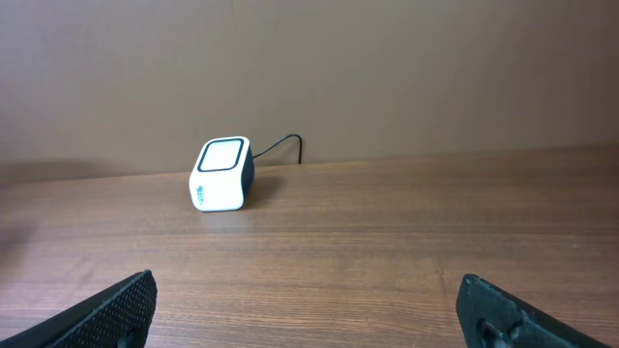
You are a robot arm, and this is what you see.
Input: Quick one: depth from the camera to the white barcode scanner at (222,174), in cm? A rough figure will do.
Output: It's 50cm away.
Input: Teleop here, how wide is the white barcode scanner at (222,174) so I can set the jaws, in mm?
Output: Looks like 104mm.
